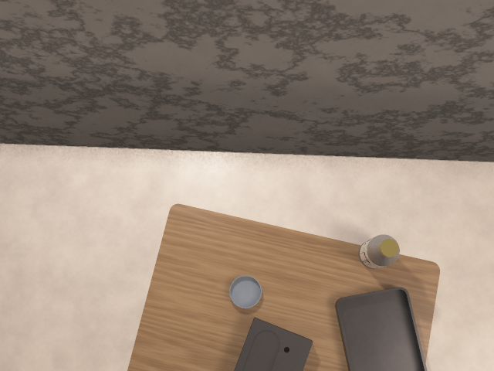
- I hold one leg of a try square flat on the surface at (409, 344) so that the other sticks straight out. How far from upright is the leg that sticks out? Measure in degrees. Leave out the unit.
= 0
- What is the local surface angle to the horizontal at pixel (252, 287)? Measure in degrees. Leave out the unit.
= 0
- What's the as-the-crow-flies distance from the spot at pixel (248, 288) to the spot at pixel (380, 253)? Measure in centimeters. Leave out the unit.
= 25.4
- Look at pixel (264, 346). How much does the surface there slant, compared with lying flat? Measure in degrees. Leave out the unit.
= 0
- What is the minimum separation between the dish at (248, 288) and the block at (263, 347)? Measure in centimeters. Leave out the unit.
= 1.8
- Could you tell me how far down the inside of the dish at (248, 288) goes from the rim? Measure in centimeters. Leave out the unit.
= 1.0
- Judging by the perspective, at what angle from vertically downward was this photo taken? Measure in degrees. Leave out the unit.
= 12
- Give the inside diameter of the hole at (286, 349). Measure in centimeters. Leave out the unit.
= 1.0
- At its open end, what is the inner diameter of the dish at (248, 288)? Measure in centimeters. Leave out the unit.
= 5.6
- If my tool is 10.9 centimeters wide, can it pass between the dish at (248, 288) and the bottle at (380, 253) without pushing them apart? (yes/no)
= Yes.
